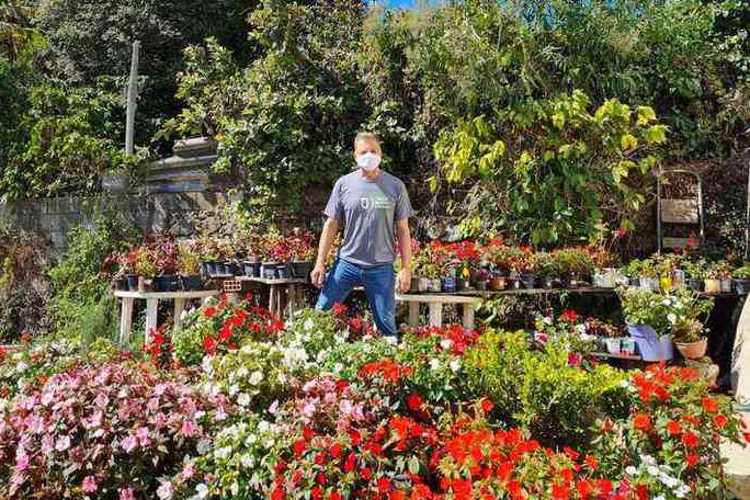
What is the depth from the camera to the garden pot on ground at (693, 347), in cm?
452.3
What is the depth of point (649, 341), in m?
4.484
